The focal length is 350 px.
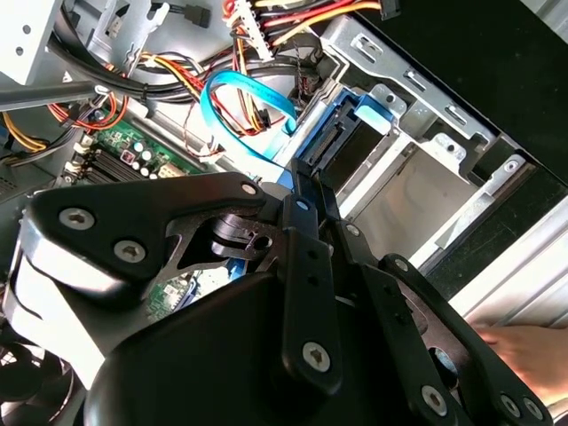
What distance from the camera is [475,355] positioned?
0.092 m

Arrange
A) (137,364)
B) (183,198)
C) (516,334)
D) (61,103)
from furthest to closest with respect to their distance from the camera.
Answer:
(516,334)
(61,103)
(183,198)
(137,364)

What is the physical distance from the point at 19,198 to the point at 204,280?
0.178 m

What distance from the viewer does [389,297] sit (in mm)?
92

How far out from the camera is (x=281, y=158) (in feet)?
0.577

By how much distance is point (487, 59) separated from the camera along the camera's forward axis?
128mm

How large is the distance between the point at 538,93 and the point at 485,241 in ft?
0.207

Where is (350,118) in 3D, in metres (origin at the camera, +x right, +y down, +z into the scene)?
(0.031, -0.042, 0.159)

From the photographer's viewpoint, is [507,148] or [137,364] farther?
[507,148]

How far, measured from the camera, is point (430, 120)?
158mm

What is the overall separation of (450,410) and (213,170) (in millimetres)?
284

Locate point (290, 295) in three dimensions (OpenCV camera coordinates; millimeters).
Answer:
(2, 18, 77)

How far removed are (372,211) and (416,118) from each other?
162 millimetres

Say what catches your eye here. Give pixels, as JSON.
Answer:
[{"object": "bright blue flat cable", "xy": [241, 81]}]

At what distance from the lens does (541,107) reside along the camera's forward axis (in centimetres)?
13.3

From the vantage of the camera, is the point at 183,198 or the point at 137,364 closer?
the point at 137,364

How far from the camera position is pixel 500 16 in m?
0.123

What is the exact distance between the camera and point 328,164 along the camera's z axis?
0.552 ft
